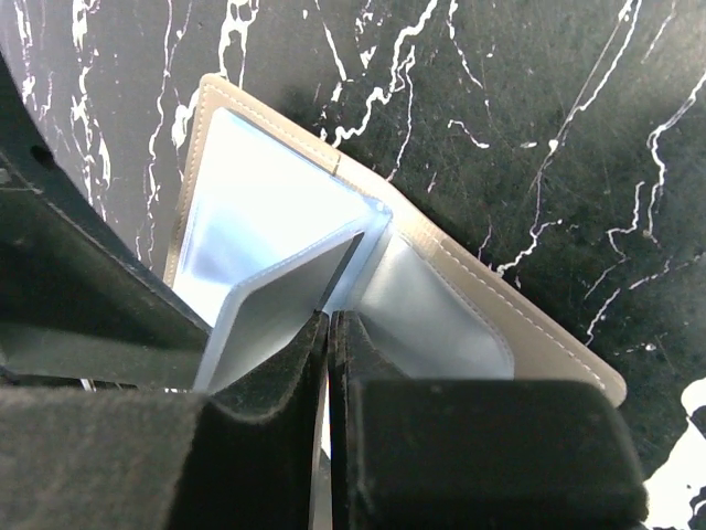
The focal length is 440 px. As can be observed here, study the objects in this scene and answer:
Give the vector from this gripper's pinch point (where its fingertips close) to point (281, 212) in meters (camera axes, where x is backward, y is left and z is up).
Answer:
(-0.004, 0.017, 0.037)

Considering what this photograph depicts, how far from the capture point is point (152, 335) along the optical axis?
0.120 m

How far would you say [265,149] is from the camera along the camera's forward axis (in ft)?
0.513

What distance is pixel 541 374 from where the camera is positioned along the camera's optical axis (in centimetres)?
11.6

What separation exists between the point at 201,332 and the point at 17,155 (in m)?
0.067

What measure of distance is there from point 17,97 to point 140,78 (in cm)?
9.9

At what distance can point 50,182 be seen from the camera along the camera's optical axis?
0.117 metres

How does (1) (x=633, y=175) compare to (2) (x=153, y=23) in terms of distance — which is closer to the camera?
(1) (x=633, y=175)

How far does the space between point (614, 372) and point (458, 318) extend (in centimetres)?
4.1

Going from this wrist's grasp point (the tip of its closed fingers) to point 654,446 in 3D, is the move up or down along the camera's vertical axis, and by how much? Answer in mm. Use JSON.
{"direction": "down", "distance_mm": 26}

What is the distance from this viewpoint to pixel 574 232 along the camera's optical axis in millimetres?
105

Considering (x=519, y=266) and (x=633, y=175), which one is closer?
(x=633, y=175)

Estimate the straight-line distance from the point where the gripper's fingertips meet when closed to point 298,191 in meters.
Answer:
0.045

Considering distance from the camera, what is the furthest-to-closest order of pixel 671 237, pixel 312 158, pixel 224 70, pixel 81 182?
pixel 81 182 > pixel 224 70 > pixel 312 158 > pixel 671 237

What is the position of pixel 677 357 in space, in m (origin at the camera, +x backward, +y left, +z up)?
(-0.097, -0.074, -0.020)

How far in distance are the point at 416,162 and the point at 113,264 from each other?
0.290 ft

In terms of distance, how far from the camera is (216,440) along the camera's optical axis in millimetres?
31

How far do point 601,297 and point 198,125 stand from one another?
0.531 ft

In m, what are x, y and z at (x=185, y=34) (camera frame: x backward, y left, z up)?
(-0.180, 0.070, 0.098)

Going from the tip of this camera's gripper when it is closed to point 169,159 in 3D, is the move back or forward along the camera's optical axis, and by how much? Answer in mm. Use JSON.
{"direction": "forward", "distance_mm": 61}

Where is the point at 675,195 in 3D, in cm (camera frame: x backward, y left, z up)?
(-9.1, -6.8, 1.5)

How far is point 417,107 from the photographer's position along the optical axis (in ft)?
0.403

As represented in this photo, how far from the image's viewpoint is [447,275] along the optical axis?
0.127 meters

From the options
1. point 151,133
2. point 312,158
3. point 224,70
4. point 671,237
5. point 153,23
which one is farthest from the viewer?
point 151,133

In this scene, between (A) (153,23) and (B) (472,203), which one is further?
(A) (153,23)

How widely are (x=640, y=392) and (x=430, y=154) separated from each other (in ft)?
0.266

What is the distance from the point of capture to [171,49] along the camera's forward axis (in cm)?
18.9
